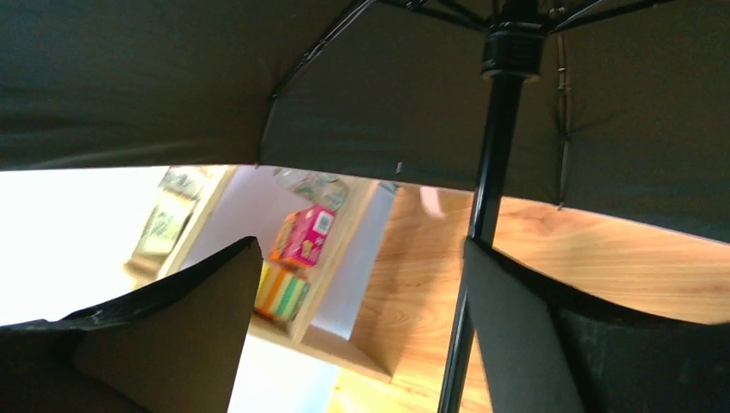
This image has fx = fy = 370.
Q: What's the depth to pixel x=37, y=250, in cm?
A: 58.5 centimetres
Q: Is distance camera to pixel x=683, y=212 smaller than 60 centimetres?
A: yes
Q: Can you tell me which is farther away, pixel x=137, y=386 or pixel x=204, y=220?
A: pixel x=204, y=220
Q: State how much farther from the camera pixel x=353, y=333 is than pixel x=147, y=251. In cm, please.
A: 31.1 centimetres
